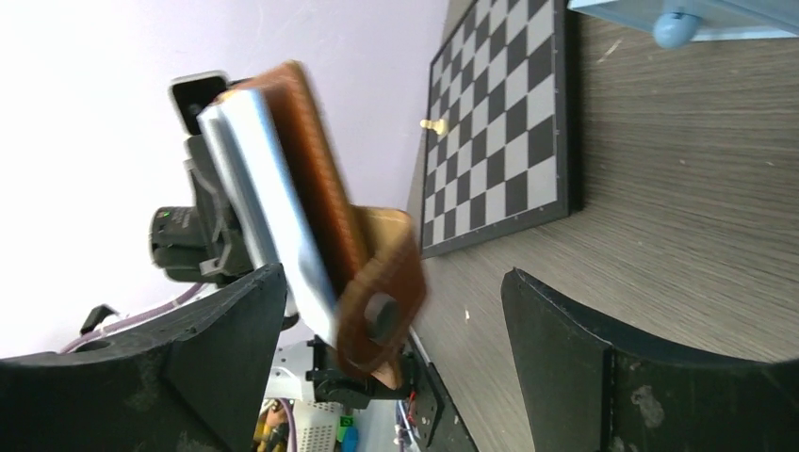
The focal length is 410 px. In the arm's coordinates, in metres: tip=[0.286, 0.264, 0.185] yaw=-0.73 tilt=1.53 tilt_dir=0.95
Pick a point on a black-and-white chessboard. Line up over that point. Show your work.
Black-and-white chessboard: pixel (500, 162)
Going straight down, the gripper lands at: (731, 324)
Gap right in the image ≈ -0.119 m
Gap up in the image ≈ 0.196 m
Image right, in the arm's axes = (cos(yaw), sin(yaw)) = (cos(-0.73), sin(-0.73)) = (0.745, -0.667)
Image up, in the arm's axes = (-sin(yaw), cos(yaw)) = (0.667, 0.745)
Move = gap right * image right + gap up * image up = -0.119 * (0.745, -0.667) + 0.196 * (0.667, 0.745) = (0.042, 0.225) m
Goal = tip + move = (0.286, 0.264) + (0.042, 0.225) = (0.328, 0.489) m
Distance to move = sqrt(0.042^2 + 0.225^2) = 0.229 m
Lined up to begin with (within 0.02 m)? 0.229 >= 0.02, so no
